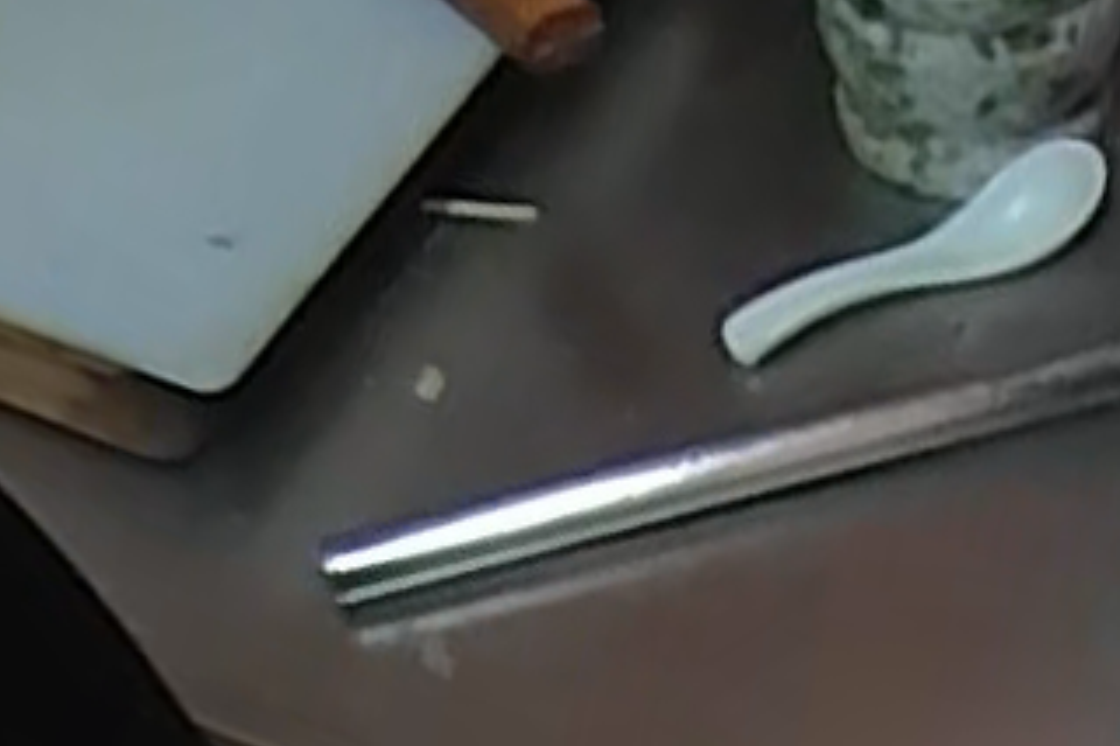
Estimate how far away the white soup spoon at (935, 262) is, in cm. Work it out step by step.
Opposite edges: (735, 368), (1108, 166)
Actual span across the view ~ 14.6 cm
Span in the image = sqrt((1108 - 735)**2 + (368 - 166)**2) = 424 px
Focal length ~ 2320 px
Distance from the camera = focal length * actual span / span in the image = 2320 * 14.6 / 424 = 79.9 cm
